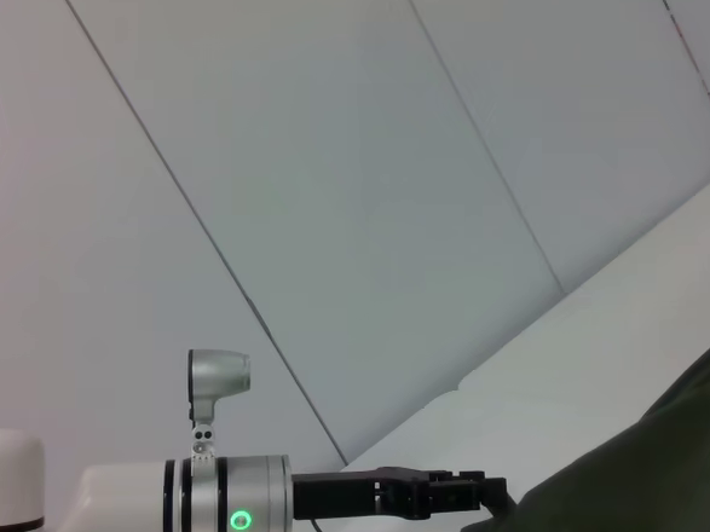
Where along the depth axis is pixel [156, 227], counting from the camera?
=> 31.8 inches
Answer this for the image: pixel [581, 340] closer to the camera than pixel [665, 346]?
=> No
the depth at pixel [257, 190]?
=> 33.7 inches
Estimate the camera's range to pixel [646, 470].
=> 20.6 inches
